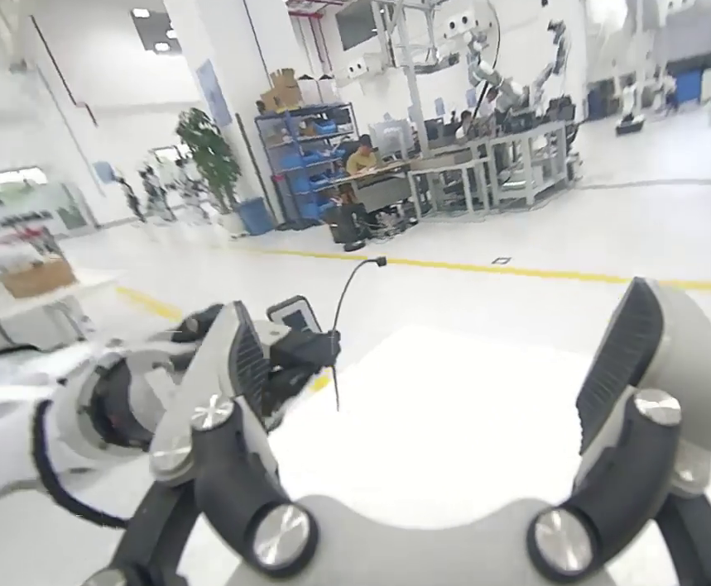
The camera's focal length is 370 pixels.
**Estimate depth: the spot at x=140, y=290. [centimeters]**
421.8 centimeters

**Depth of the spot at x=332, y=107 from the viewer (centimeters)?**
472.7 centimeters

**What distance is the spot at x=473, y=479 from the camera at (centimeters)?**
41.5 centimeters

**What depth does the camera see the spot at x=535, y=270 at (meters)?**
2.375 meters

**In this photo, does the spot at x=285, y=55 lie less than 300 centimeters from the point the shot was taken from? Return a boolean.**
false

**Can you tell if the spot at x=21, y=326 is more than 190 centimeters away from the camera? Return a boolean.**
true

